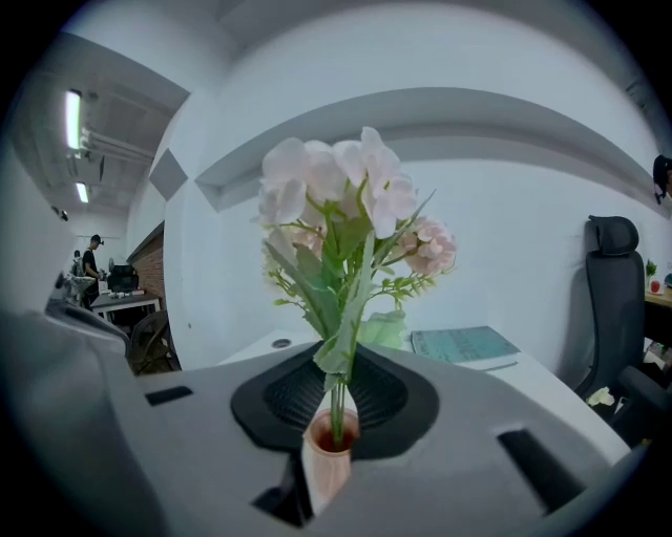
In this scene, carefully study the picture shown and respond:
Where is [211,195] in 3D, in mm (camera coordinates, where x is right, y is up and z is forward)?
(-669, 373, 668)

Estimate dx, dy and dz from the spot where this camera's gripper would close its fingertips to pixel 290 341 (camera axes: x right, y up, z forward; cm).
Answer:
(-14.2, -18.4, 35.0)

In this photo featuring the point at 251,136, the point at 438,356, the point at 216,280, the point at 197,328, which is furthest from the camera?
the point at 216,280

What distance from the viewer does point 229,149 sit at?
470 mm

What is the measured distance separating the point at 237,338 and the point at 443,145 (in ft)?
3.868

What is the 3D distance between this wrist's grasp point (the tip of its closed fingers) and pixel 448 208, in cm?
48.6

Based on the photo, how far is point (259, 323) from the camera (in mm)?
628

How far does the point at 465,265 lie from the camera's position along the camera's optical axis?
0.379 meters

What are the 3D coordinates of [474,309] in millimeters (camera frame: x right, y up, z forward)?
(399, -130, 372)

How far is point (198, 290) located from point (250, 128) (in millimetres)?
737

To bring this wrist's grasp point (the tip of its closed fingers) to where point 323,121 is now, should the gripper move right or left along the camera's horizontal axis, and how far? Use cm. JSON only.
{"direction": "left", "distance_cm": 3.8}

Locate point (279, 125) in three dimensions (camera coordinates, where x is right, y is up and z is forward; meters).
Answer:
(-0.188, 0.456, 0.397)

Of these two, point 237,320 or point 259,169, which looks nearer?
point 259,169

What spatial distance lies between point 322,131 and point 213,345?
1073mm

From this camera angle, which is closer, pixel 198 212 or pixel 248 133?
pixel 248 133

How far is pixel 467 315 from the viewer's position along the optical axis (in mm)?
378

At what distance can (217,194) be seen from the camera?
2.302 ft

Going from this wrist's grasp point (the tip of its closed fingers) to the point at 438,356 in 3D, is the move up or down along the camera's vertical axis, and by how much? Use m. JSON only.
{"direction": "down", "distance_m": 0.141}

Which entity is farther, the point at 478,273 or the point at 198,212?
the point at 198,212

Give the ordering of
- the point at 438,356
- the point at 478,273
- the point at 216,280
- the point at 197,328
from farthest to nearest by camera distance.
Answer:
the point at 216,280
the point at 197,328
the point at 478,273
the point at 438,356

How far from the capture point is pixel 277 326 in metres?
0.593

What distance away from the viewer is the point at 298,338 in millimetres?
478

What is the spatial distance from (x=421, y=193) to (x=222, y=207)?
0.915 m

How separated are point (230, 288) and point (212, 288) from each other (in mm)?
110

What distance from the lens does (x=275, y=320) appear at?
1.952 feet

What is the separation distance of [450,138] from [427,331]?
0.609 m

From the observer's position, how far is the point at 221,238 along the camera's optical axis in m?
0.707
